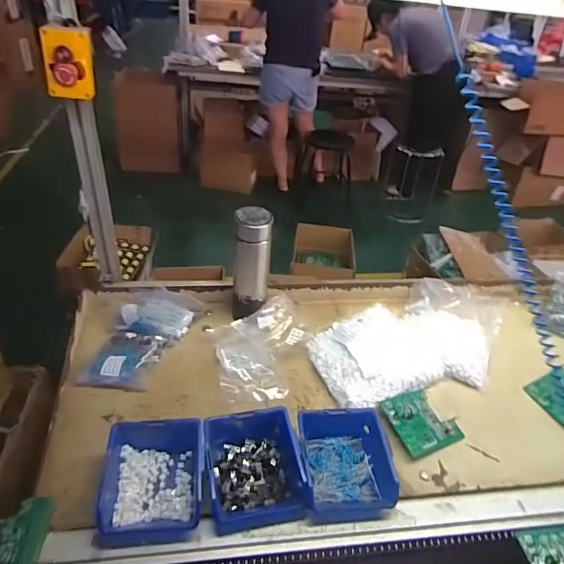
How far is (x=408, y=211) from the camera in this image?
280.5cm

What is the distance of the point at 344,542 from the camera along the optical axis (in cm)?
55.4

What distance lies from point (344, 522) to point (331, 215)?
2479 mm

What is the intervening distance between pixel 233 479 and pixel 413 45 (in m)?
2.45

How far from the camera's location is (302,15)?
2.18 metres

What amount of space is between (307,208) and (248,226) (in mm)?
2262

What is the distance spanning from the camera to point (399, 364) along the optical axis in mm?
755

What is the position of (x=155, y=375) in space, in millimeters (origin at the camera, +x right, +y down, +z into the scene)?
(-205, 151, 724)

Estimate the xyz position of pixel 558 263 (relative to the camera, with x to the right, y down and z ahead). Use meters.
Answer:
(1.217, -0.082, 1.970)

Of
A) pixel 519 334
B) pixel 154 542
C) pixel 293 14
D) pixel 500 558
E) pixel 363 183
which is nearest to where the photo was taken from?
pixel 154 542

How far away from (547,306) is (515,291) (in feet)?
0.21

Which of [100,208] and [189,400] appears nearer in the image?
[189,400]

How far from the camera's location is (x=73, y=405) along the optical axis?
658mm

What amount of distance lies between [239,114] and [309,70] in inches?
22.58

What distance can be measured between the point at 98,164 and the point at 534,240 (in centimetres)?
184.4

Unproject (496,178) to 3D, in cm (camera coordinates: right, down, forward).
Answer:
(16.5, -8.0, 34.3)

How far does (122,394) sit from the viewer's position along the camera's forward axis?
0.69m

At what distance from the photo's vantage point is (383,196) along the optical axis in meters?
2.84

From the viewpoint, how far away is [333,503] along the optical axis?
0.59 m

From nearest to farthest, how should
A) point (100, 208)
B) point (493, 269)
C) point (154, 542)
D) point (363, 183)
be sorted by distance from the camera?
1. point (154, 542)
2. point (100, 208)
3. point (493, 269)
4. point (363, 183)

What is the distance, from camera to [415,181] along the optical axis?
8.881 ft

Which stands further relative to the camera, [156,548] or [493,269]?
[493,269]
